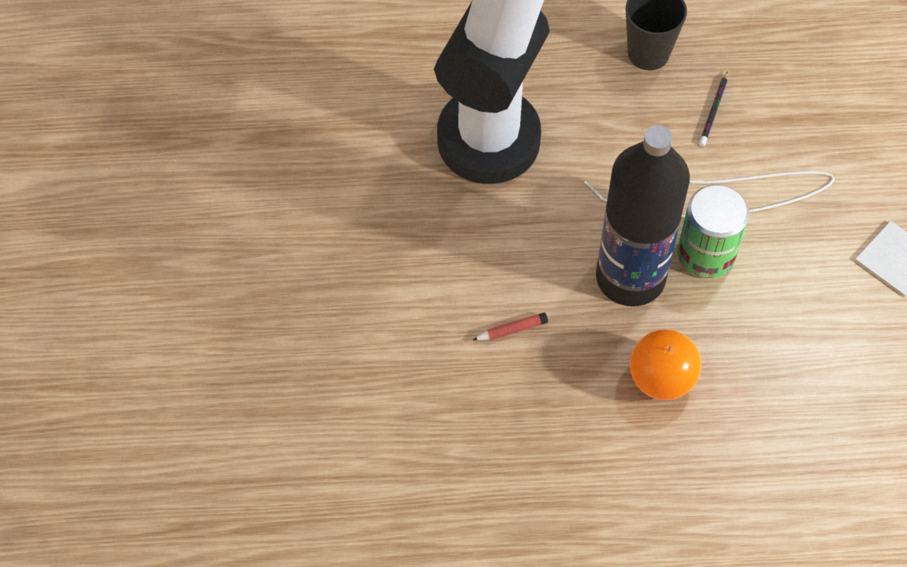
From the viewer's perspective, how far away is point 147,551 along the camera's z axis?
76.07 inches

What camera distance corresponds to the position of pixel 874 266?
2.107 m

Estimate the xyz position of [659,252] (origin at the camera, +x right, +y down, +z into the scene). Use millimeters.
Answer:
(241, -36, 1977)

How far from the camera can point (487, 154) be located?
2150mm

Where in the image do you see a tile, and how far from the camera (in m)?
(888, 257), 2.113 m

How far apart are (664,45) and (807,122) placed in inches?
8.47

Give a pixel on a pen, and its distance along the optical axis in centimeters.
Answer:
[713, 110], 221.6 centimeters

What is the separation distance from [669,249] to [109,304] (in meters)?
0.689

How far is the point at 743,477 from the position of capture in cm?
197.8

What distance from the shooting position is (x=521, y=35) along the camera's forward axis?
76.13 inches

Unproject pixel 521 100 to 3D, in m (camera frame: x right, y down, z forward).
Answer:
(0.089, -0.237, 2.190)

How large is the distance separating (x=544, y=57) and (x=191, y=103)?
0.473 metres

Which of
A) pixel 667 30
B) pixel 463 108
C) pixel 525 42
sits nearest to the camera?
pixel 525 42

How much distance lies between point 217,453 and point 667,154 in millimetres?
631

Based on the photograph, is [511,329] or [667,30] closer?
[511,329]

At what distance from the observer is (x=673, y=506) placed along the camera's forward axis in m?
1.960

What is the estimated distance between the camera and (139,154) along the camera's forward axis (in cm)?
219.0

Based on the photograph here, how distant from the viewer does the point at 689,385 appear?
1982mm

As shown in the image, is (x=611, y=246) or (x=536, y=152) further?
(x=536, y=152)
